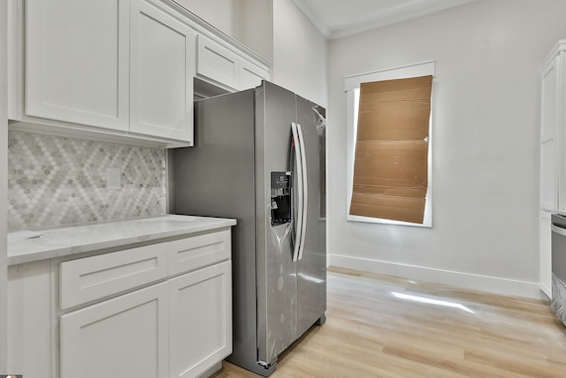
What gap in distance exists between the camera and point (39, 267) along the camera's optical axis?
101cm

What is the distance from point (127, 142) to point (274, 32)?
5.96ft

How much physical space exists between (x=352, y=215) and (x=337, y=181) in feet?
1.59

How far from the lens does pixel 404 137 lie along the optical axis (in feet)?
11.5

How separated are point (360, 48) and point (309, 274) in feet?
9.82

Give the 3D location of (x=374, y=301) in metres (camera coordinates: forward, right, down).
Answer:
(2.94, 0.88, 1.08)

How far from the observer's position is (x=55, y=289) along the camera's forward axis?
1048 mm

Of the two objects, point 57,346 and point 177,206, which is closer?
point 57,346

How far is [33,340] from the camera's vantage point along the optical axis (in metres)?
1.00

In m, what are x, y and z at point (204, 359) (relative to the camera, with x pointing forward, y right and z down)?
(1.66, -0.43, 0.93)

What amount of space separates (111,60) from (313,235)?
5.56ft

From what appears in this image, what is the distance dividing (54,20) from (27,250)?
1.00 meters

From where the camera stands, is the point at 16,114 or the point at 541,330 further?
the point at 541,330

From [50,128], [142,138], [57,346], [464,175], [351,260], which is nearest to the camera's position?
[57,346]

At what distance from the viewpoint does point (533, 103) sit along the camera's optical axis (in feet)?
9.76

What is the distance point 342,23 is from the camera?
3.79 m

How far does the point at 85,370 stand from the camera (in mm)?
1134

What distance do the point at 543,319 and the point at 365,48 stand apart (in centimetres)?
330

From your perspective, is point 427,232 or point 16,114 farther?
point 427,232

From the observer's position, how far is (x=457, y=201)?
3.35 meters

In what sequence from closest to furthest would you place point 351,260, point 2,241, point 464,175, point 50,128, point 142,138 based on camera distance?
point 2,241 < point 50,128 < point 142,138 < point 464,175 < point 351,260

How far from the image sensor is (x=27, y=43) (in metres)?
1.19

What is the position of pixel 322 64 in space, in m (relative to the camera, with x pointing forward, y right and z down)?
(3.92, 0.51, -1.62)
